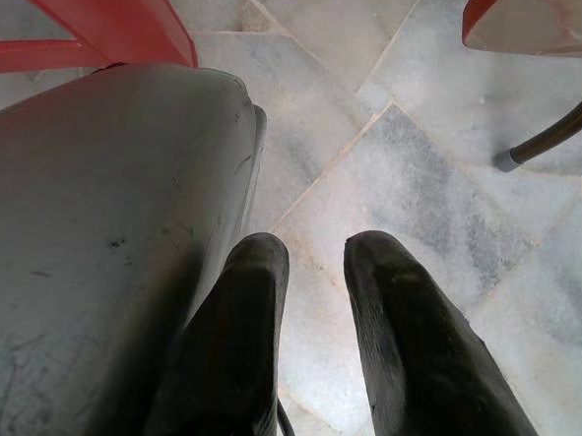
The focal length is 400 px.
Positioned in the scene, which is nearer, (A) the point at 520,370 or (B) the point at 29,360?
(B) the point at 29,360

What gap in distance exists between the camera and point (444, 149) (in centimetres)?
52.6

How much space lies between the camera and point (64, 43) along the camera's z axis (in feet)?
1.053

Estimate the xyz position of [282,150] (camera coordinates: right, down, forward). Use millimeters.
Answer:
(-11, -87, 512)

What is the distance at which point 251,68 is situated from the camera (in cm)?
49.9

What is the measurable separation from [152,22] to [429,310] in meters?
0.371

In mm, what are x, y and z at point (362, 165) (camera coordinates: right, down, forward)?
(94, -69, 522)

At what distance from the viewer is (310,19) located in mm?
498

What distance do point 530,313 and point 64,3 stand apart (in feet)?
2.027

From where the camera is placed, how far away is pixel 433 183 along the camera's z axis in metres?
0.529

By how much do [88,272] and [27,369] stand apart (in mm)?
21

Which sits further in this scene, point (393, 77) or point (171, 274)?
point (393, 77)

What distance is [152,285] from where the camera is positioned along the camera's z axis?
0.080m

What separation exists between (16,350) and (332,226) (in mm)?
462

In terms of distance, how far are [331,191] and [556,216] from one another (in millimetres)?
314

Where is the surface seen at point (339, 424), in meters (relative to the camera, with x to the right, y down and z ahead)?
(0.066, 0.281, 0.537)

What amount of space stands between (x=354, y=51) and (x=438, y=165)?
0.186 m

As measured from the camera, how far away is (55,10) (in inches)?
10.12

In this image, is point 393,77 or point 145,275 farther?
point 393,77

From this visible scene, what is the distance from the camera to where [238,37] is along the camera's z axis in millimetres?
493

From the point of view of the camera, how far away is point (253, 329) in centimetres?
6.2
